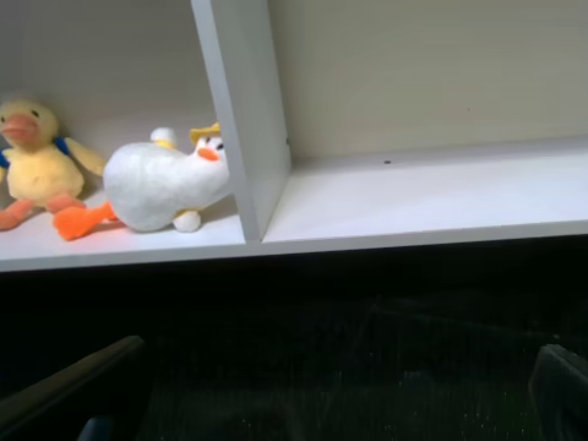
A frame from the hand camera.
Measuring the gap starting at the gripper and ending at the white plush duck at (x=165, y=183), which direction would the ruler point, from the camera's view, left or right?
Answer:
left
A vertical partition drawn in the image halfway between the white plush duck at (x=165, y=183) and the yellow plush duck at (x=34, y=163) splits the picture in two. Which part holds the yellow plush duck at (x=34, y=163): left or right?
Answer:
left
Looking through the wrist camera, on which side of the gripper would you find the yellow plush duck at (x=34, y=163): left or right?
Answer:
left
